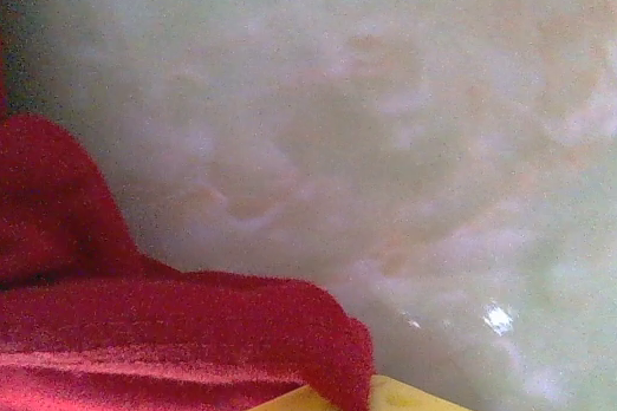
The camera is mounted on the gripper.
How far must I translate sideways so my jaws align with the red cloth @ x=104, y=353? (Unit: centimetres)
Left by 4.3cm

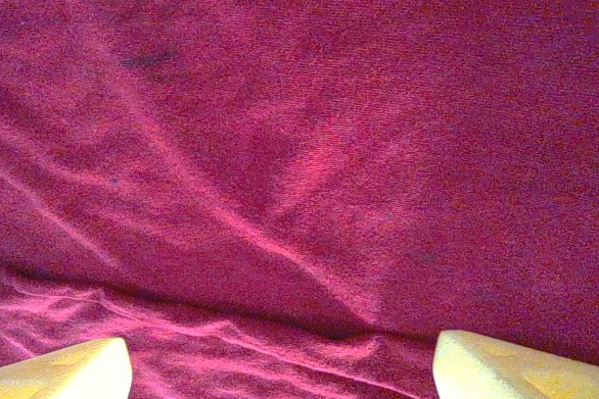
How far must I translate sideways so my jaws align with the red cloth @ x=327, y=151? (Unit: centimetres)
Right by 1.5cm

